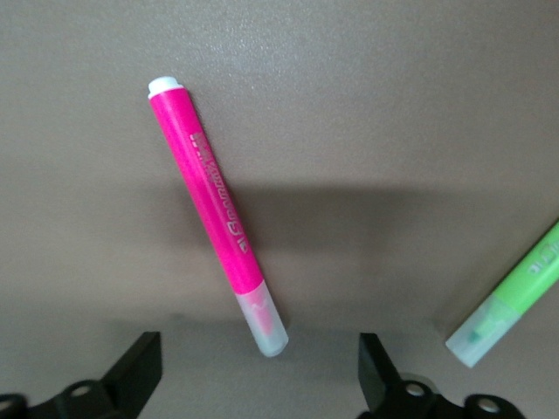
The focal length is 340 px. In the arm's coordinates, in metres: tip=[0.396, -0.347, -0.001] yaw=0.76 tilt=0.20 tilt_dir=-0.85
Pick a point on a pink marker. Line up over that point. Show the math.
Pink marker: at (175, 113)
Spot straight below the gripper: (261, 339)
Gap right in the image ≈ -0.031 m
Gap up in the image ≈ 0.107 m
Image right, in the arm's axes = (cos(yaw), sin(yaw)) = (cos(0.76), sin(0.76)) = (0.725, 0.689)
Image up, in the arm's axes = (-sin(yaw), cos(yaw)) = (-0.689, 0.725)
Move = gap right × image right + gap up × image up = -0.031 × (0.725, 0.689) + 0.107 × (-0.689, 0.725) = (-0.096, 0.056) m
Target = tip + move = (0.396, -0.347) + (-0.096, 0.056) = (0.300, -0.291) m
Distance to move = √((-0.096)² + 0.056²) = 0.111 m
Already lined up (within 0.02 m)? 0.111 ≥ 0.02, so no
